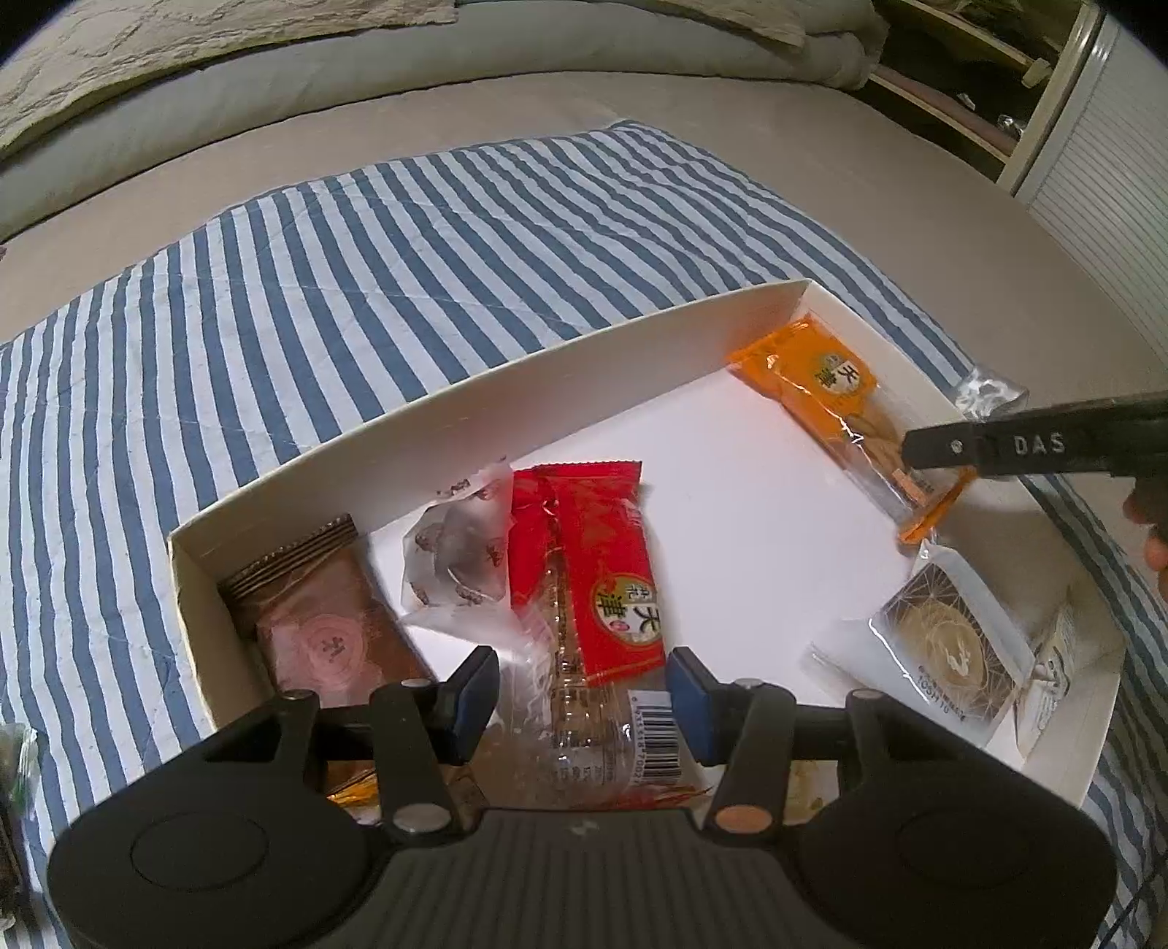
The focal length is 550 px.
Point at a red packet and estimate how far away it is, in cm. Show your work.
Location: (582, 512)
Endpoints: (510, 582), (649, 565)
Apparent size = √((649 − 510)² + (582 − 565)²) = 140 px
Physical size ≈ 4.3 cm
Depth = focal length × physical size ÷ apparent size = 550 × 4.3 ÷ 140 = 16.9 cm
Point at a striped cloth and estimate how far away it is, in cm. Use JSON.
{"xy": [322, 304], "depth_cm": 25.3}
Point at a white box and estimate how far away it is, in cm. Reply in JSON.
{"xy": [768, 548], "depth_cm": 21.6}
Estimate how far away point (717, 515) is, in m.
0.221
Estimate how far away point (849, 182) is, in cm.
51.3
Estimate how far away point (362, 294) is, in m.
0.260
